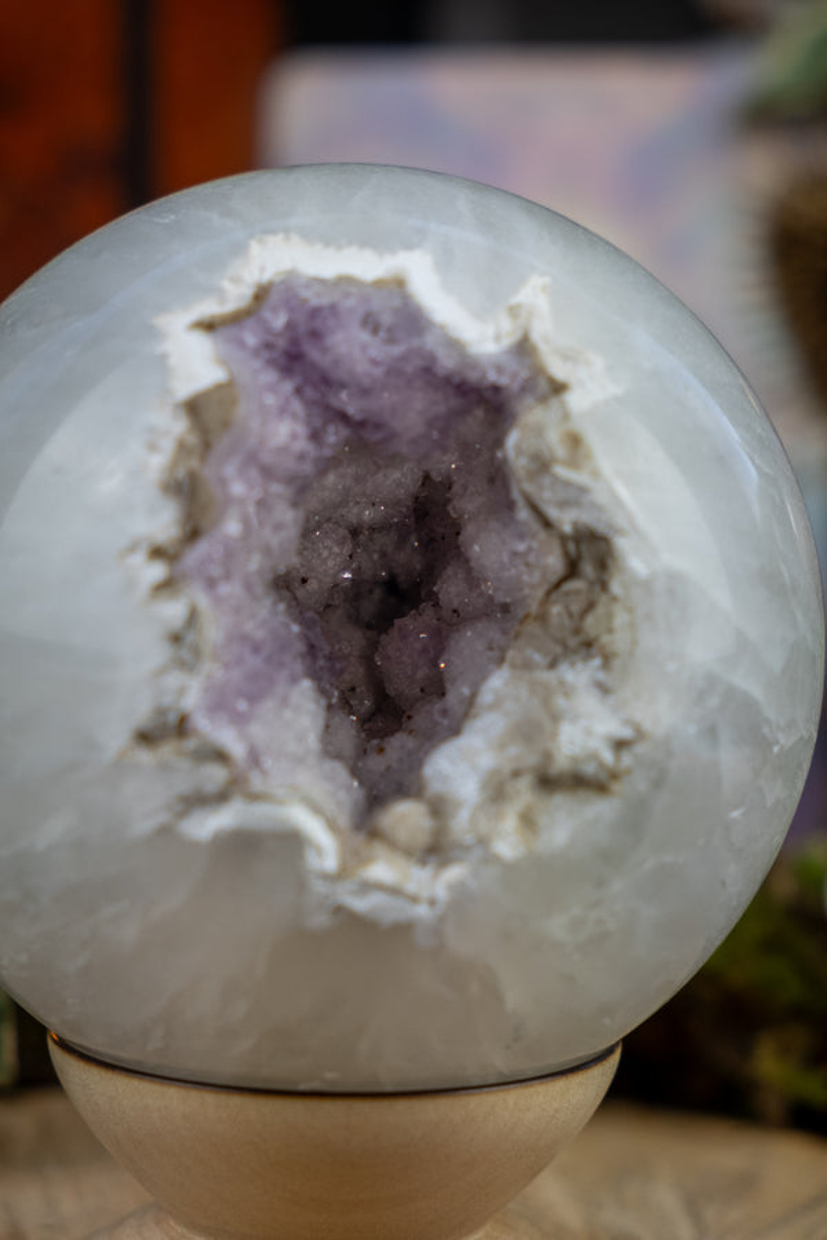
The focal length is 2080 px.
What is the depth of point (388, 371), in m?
0.199
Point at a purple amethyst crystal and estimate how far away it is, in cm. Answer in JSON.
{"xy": [363, 524], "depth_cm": 20.1}
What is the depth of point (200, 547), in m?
0.194
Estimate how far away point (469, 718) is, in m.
0.197
